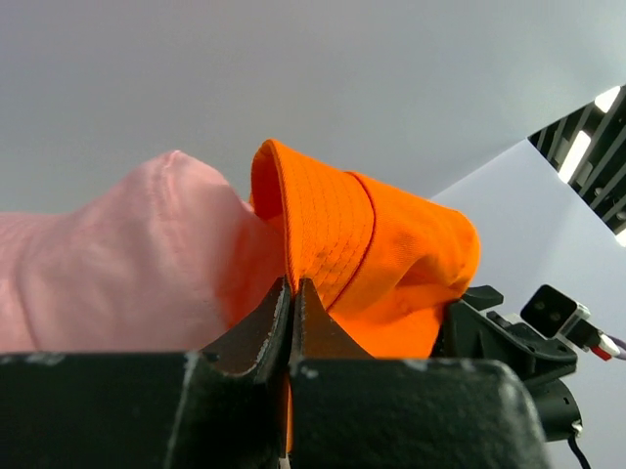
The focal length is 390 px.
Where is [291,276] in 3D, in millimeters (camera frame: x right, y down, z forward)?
(-7, 13, 134)

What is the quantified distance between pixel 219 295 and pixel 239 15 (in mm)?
386

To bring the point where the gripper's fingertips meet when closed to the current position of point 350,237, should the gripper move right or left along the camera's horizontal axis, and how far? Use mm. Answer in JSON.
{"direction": "right", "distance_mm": 22}

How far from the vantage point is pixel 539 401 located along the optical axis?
0.34m

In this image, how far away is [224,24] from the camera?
43.2 cm

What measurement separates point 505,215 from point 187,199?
1012 millimetres

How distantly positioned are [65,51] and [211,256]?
0.36m

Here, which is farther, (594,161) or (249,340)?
(594,161)

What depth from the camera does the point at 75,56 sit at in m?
0.39

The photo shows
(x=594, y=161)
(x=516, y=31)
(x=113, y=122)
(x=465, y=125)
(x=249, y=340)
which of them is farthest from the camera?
(x=594, y=161)

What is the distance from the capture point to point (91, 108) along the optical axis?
1.467 ft

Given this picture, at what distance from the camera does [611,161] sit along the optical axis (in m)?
3.04

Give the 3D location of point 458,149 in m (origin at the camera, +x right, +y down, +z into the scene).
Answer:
(0.352, -0.215, 0.915)

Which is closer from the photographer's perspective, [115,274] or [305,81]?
[115,274]

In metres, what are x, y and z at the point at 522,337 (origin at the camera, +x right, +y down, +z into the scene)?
(0.166, 0.077, 0.299)

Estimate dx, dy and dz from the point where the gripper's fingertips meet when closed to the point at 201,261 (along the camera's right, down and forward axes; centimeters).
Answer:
(-4.2, -0.7, 1.7)

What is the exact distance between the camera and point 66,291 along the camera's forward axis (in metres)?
0.16

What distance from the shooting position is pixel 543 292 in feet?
1.20

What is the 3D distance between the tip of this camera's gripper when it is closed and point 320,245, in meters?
0.02

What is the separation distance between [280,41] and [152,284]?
16.36 inches

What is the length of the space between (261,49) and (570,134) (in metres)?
3.75

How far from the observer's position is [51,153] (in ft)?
1.55

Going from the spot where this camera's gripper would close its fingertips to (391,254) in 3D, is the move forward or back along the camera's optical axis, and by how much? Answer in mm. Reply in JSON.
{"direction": "forward", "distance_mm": 25}

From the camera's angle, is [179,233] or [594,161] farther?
[594,161]

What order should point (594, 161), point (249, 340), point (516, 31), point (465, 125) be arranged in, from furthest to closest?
point (594, 161) → point (465, 125) → point (516, 31) → point (249, 340)

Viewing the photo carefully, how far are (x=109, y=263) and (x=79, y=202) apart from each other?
0.47 metres

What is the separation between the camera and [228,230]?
17.5 centimetres
